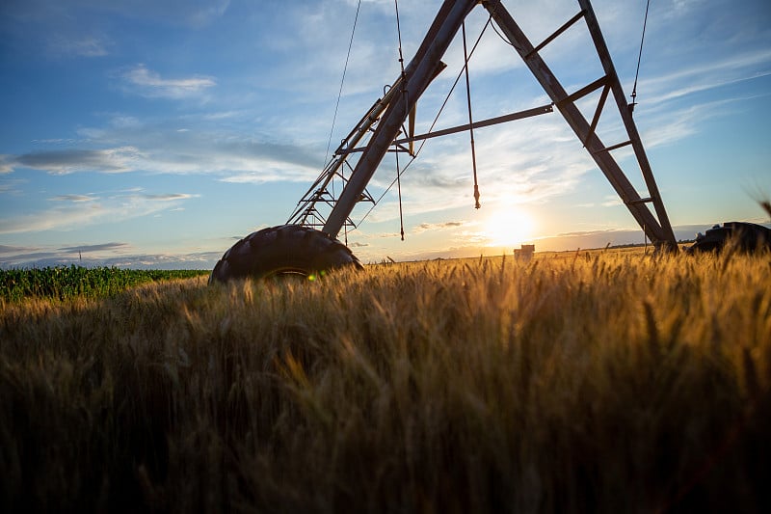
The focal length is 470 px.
Is the camera more than 200 centimetres away from the large rubber tire @ (282, 254)? Answer yes or no.
Answer:
Yes
Estimate the distance that separates pixel (643, 349) and the large rubber tire @ (282, 254). Measure in cm. Reply in plain English.
Answer:
The straight-line distance between pixel (643, 349) and the large rubber tire @ (282, 254) is 306 centimetres.
When you look at this picture and think about how far things are from the camera, which would you say is nearer, pixel (643, 349) or pixel (273, 249)? Reply in plain English.
Answer:
For pixel (643, 349) versus pixel (273, 249), closer to the camera is pixel (643, 349).
What distance separates pixel (616, 389) from the camera (cm)? Reply in plain English.
Answer:
Pixel (616, 389) appears at a camera distance of 157 centimetres.
So how far is pixel (568, 410) from pixel (273, 249) (cm)? Reply in plain English.
Answer:
The distance from pixel (568, 410) to pixel (273, 249) is 305 centimetres.
depth of pixel (568, 410)
Measure in cm. Reply in plain English.
Answer:
From the viewpoint of this photo, pixel (568, 410) is 157 centimetres away.
